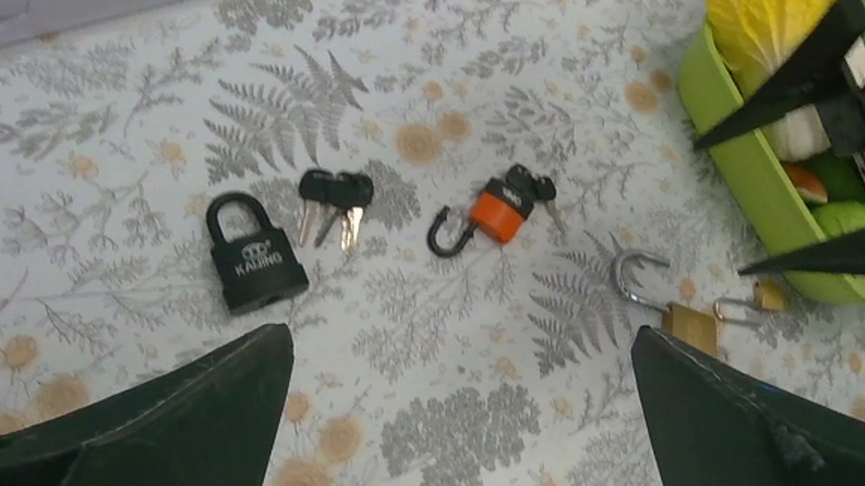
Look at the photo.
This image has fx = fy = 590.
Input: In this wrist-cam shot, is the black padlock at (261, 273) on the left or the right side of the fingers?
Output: left
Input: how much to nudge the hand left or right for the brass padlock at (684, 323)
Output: 0.197 metres to the right
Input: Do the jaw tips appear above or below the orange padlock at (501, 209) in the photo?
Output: below
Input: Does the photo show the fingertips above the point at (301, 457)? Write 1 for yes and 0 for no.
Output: 1
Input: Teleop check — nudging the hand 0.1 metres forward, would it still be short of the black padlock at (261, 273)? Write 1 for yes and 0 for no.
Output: 1
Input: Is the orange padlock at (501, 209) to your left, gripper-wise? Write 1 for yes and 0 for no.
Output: 0
